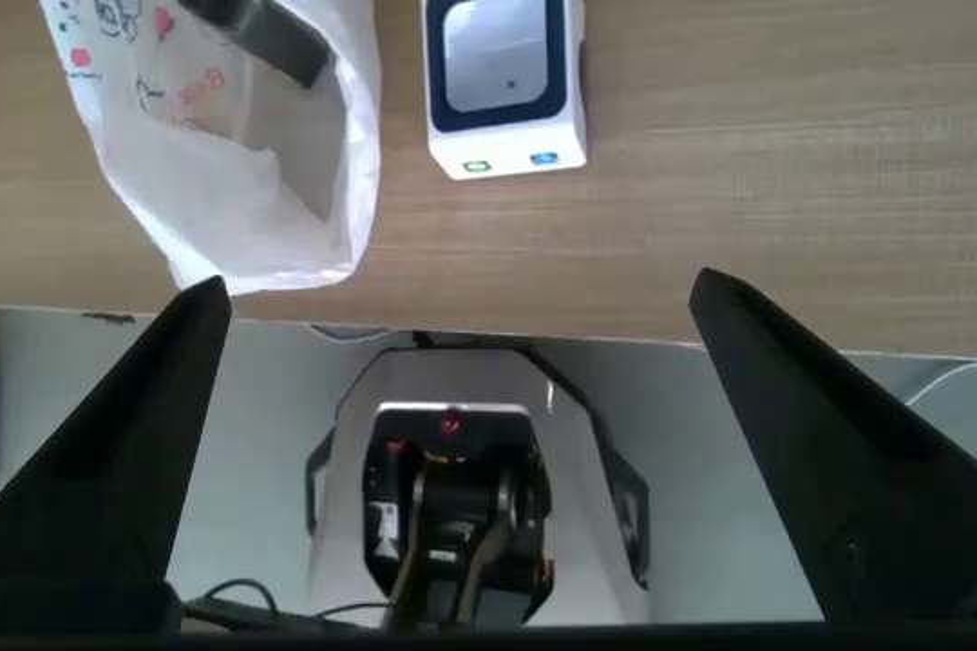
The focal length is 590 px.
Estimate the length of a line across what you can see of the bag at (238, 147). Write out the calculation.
True span: about 17.3 cm
Edges: (94, 147), (379, 147)
Apparent span = 379 - 94 = 285 px
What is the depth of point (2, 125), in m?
0.636
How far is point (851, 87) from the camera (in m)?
0.343
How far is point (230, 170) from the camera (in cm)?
45.7
